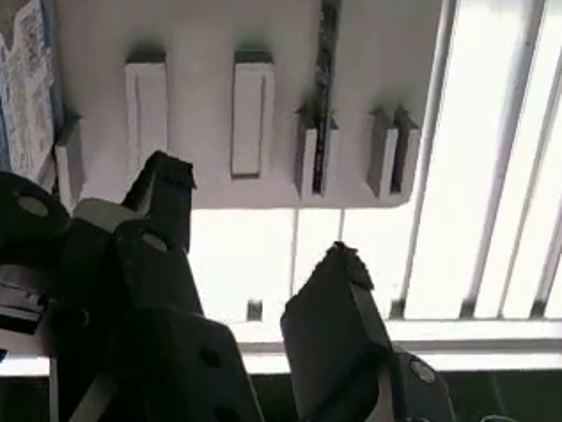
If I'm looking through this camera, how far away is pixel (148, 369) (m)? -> 0.084 m
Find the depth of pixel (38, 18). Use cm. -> 26.7 cm
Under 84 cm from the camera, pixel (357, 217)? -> Yes
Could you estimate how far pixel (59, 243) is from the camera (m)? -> 0.102 m
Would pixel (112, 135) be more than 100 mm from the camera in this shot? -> Yes
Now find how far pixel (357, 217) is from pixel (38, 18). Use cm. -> 18.4 cm
